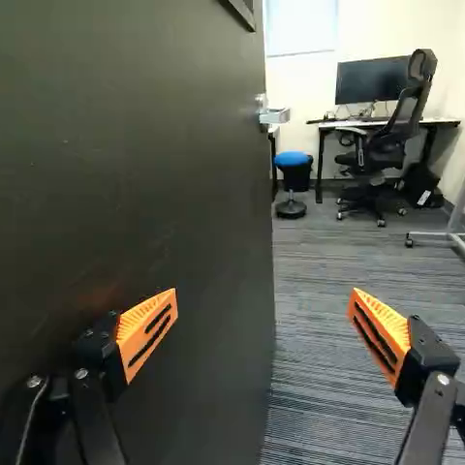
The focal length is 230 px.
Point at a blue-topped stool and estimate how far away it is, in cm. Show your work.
Pixel: (294, 164)
Opposite edges: (293, 151), (293, 218)
Apparent size = 218 - 151 = 67 px
Real size ≈ 61.5 cm
Depth = focal length * real size / apparent size = 230 * 61.5 / 67 = 211.1 cm
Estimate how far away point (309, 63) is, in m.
2.413
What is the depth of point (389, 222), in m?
2.086
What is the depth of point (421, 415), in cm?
8.6
